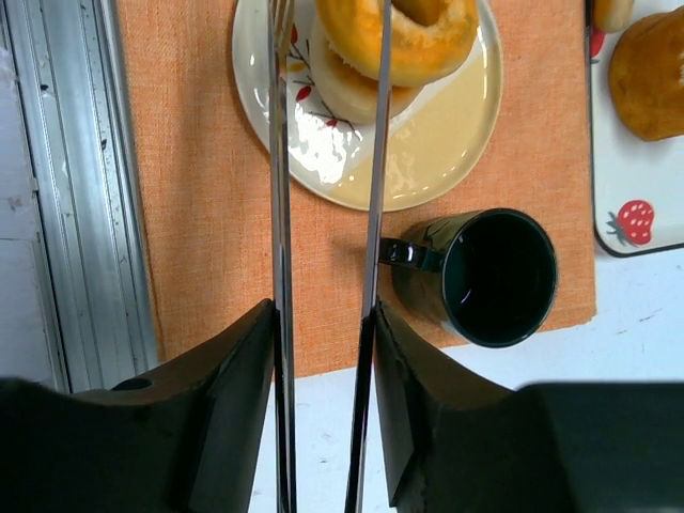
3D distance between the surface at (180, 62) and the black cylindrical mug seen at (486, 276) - 26.6 cm
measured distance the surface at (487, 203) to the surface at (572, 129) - 10.1 cm
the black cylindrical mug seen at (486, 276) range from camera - 33.2 cm
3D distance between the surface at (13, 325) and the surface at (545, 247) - 33.8 cm
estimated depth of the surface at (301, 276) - 30.5 cm
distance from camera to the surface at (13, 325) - 25.2 cm
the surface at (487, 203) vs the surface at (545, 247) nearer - the surface at (545, 247)
